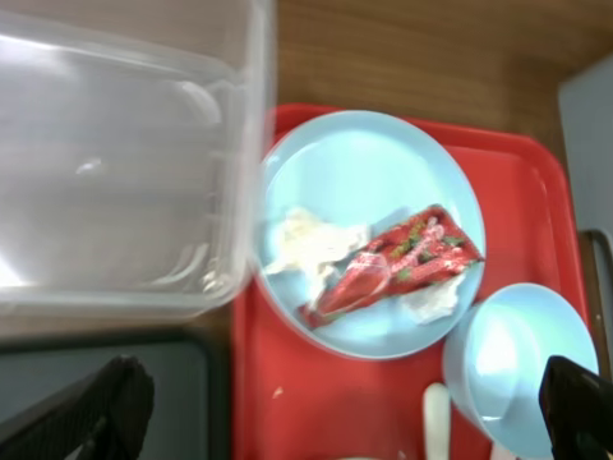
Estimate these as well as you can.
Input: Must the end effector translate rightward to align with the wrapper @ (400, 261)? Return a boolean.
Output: true
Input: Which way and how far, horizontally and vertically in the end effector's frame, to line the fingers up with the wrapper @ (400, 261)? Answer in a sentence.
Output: The in-plane displacement from the gripper axis to the wrapper @ (400, 261) amounts to 1.5 in right and 3.1 in down.
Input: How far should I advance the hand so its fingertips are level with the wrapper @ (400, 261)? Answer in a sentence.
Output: Ignoring sideways offset, the wrapper @ (400, 261) is ahead of the fingertips along the tool axis by 7.3 in.
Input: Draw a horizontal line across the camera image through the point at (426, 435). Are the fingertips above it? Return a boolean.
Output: True.
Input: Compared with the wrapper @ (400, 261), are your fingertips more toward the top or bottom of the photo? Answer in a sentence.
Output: The fingertips are closer to the bottom edge than the wrapper @ (400, 261).
